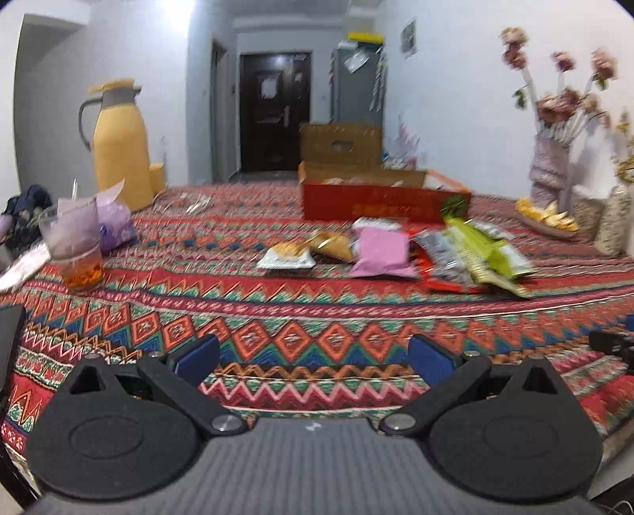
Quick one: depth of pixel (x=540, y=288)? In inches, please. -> Around 12.8 in.
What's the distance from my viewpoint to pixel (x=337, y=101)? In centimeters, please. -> Roughly 282.1 cm.
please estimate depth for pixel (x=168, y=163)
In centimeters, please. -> That's 257.2 cm.
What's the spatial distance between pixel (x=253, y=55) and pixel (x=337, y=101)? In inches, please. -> Just about 91.6 in.
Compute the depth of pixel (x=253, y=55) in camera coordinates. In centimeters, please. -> Pixel (x=253, y=55) sits about 387.4 cm away.
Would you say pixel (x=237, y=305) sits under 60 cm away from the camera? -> Yes
